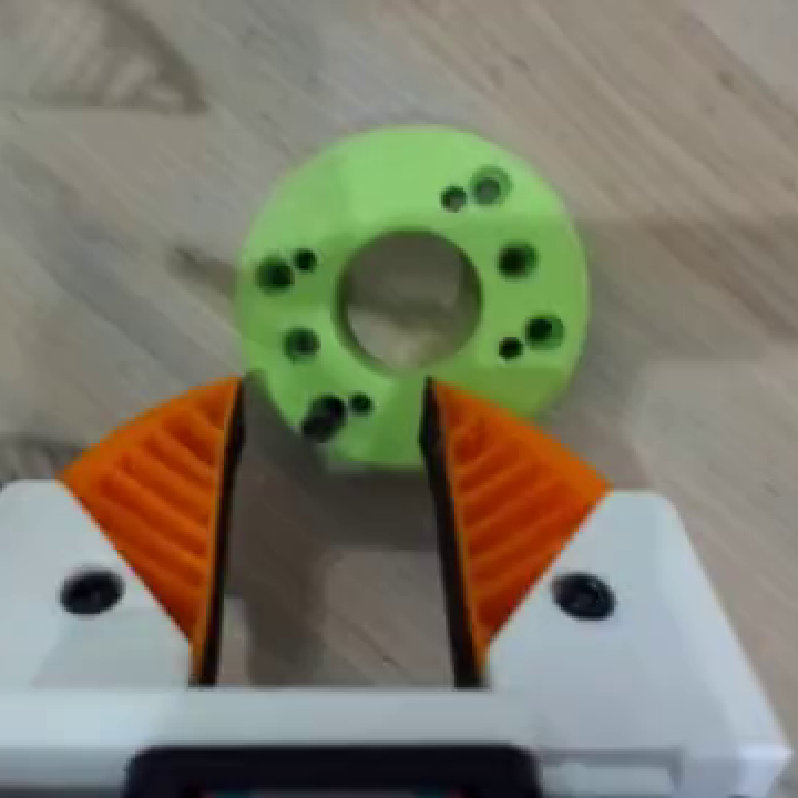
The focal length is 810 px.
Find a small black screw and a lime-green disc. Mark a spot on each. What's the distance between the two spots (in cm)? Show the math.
Small black screw: pixel (586, 599), depth ~ 14.0 cm
Lime-green disc: pixel (404, 178), depth ~ 19.9 cm
Difference in the image plane ~ 9.2 cm
Depth difference = 19.9 - 14.0 = 5.9 cm
Total distance = sqrt(difference in the image plane**2 + depth difference**2) = sqrt(9.2**2 + 5.9**2) = 10.9 cm
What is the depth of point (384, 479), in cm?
23.1
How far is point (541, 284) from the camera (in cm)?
19.9
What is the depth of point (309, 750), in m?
0.11
